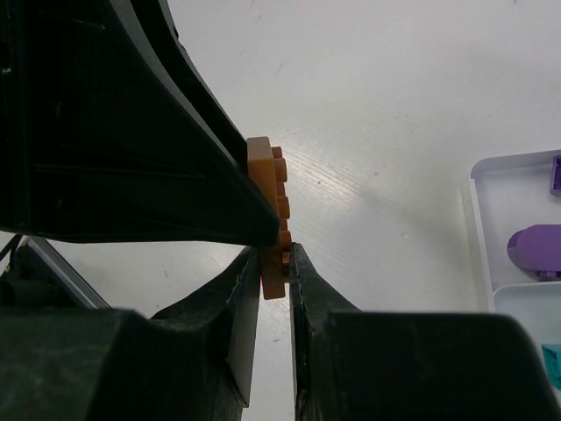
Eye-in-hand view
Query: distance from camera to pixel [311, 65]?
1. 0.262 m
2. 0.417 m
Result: 2
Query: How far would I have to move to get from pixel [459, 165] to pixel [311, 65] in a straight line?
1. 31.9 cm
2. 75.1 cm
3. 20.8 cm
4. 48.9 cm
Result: 3
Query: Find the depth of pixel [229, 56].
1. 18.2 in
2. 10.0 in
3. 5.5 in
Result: 1
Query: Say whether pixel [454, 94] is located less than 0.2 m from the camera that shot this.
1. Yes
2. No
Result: 2
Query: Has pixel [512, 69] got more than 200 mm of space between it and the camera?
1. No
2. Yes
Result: 2
